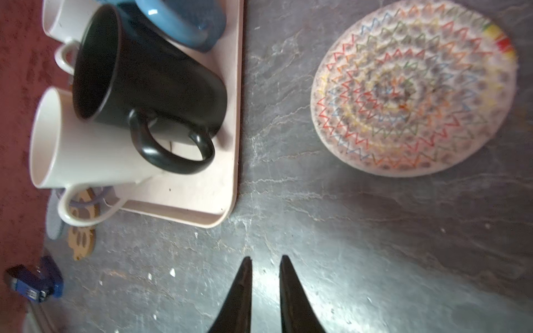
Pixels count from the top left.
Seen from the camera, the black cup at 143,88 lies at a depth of 124 mm.
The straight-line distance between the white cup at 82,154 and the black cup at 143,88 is 81 mm.
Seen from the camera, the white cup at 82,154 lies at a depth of 149 mm.
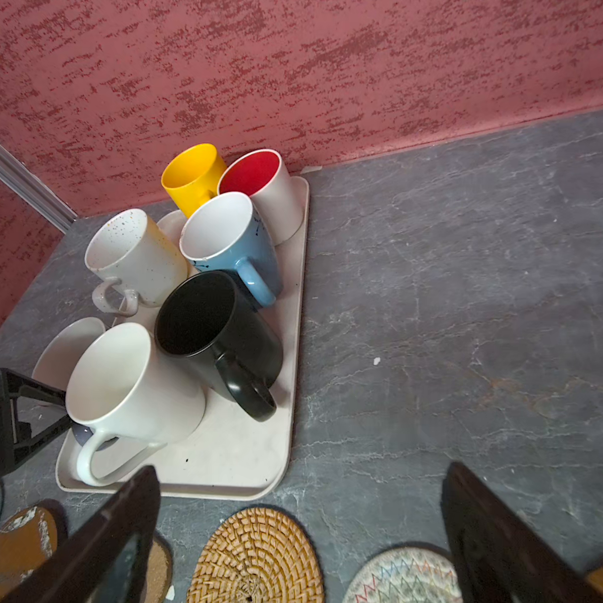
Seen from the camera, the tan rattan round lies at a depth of 251 mm.
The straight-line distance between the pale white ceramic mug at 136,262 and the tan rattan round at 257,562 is 301 mm.
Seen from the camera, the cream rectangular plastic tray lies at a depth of 303 mm.
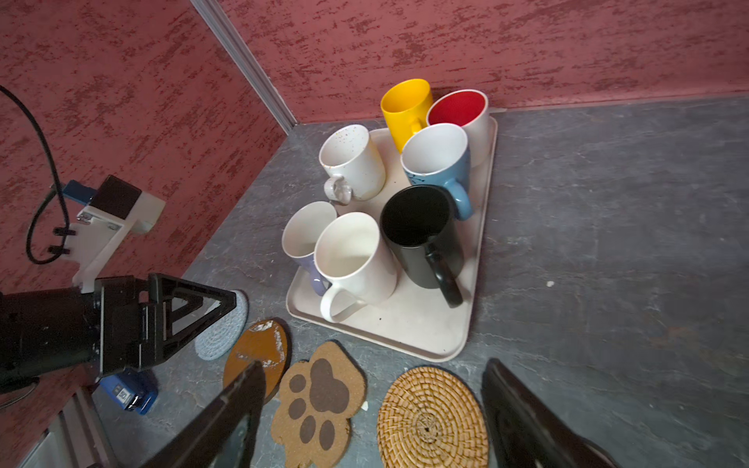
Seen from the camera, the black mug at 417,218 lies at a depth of 344 mm.
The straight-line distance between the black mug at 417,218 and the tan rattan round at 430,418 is 206 mm.
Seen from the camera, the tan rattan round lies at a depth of 261 mm.
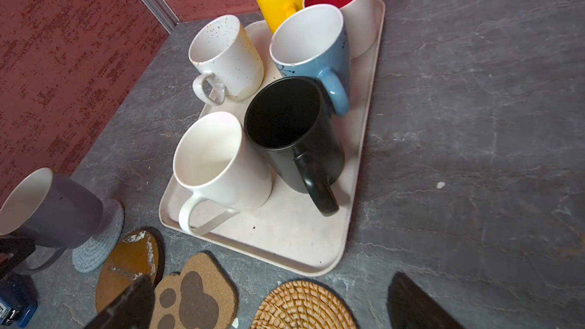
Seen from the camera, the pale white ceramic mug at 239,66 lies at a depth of 368 mm.
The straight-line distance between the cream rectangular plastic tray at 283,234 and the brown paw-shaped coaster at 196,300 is 121 mm.
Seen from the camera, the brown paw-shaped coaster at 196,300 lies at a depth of 290 mm.
